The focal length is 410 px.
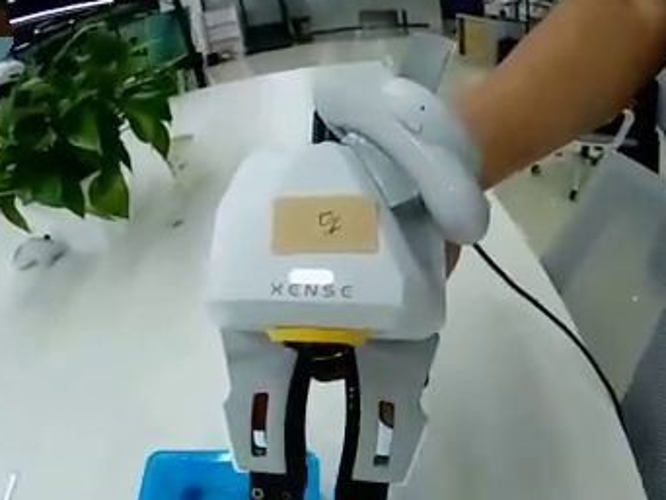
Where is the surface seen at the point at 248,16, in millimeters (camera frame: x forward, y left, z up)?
(5801, 1259, 3847)

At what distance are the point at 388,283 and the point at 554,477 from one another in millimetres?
263

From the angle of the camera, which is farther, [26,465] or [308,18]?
[308,18]

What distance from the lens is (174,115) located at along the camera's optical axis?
129.4 cm

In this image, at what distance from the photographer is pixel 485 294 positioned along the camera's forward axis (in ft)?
1.353

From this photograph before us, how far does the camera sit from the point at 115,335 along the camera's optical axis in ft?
1.392

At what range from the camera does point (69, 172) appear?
457mm

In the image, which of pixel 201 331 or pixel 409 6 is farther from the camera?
pixel 409 6

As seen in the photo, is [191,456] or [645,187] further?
[645,187]

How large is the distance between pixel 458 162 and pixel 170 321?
0.406 metres

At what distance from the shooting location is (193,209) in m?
0.653

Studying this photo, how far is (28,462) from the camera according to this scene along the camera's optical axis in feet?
0.936

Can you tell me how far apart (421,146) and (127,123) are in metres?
0.570

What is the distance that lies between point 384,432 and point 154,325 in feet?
1.172

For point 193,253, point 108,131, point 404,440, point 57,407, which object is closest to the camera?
point 404,440

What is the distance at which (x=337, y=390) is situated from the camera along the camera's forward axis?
1.103 feet

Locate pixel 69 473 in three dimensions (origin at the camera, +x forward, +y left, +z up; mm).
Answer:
(277, 243, -193)

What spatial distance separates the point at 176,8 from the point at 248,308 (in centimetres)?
184.3

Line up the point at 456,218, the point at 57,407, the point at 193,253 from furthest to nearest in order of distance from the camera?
the point at 193,253 > the point at 57,407 > the point at 456,218

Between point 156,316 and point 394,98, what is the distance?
42.2 centimetres

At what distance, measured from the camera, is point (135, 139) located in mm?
1124

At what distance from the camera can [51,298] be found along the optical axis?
510mm

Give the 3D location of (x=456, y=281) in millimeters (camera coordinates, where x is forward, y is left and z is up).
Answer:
(435, -134, -30)
